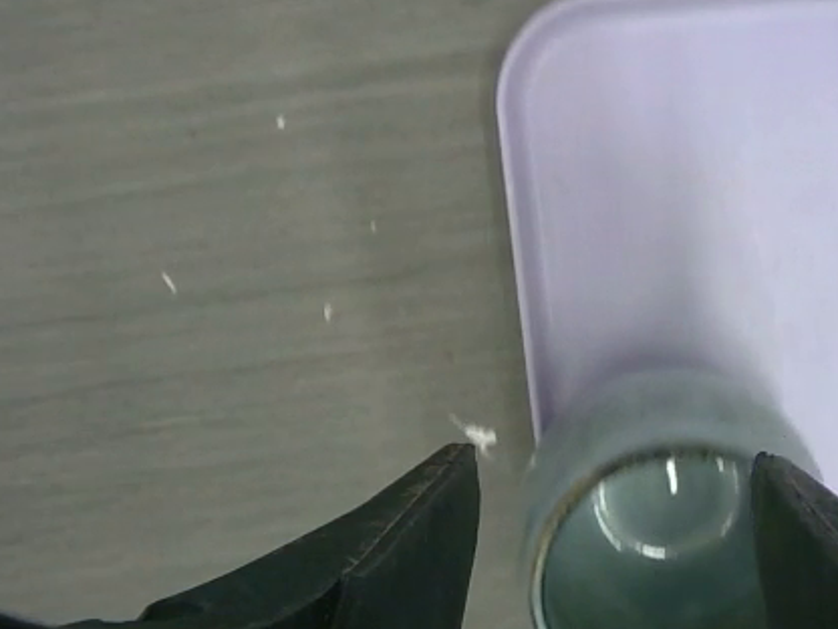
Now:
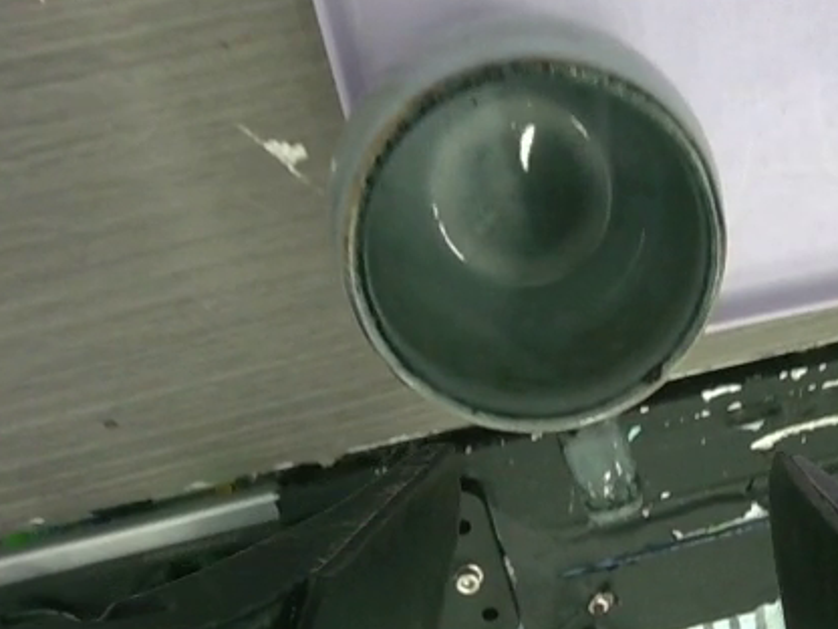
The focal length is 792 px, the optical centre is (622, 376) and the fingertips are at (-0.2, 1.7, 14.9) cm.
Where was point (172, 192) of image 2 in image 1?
[388, 458]
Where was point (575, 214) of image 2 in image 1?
[711, 517]
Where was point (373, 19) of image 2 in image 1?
[565, 351]
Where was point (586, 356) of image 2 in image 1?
out of view
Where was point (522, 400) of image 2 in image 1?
out of view
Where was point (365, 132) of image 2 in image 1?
[558, 482]
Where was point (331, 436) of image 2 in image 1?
out of view
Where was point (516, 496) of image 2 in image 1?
out of view
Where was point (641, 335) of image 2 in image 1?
out of view
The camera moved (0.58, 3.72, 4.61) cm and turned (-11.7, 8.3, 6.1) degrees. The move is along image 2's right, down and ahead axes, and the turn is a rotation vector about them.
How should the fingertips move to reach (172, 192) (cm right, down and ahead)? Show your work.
In image 1: (388, 458)
Lens distortion: small
Corrected for the turn = (388, 458) rotated by (11.7, -8.3, -6.1) degrees = (260, 328)
Disparity in y = 328 - 192 = 136 px
Pixels from centre = 328 - 376 = -48 px
Depth = (focal length · move down - pixels from centre · move ahead) / disparity = (792 · 3.72 - (-48) · 4.61) / 136 = (2946.24 - (-221.28)) / 136 = 3167.52 / 136 = 23.3 cm
Right of the camera ≈ -13.4 cm
Down from the camera ≈ -5.5 cm
From the fingertips = (right, down, depth) - fingertips = (-13.4, -5.5, 23.3) - (-0.2, 1.7, 14.9) = (-13.2, -7.2, 8.4) cm
Between the fingers? no
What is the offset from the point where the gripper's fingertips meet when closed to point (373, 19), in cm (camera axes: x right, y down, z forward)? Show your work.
In image 1: (565, 351)
Lens distortion: small
Corrected for the turn = (565, 351) rotated by (11.7, -8.3, -6.1) degrees = (433, 196)
Disparity in y = 196 - 19 = 177 px
Pixels from centre = 196 - 376 = -180 px
Depth = (focal length · move down - pixels from centre · move ahead) / disparity = (792 · 3.72 - (-180) · 4.61) / 177 = (2946.24 - (-829.8)) / 177 = 3776.04 / 177 = 21.3 cm
Right of the camera ≈ -6.8 cm
Down from the camera ≈ -9.8 cm
From the fingertips = (right, down, depth) - fingertips = (-6.8, -9.8, 21.3) - (-0.2, 1.7, 14.9) = (-6.6, -11.5, 6.4) cm
Between the fingers? no
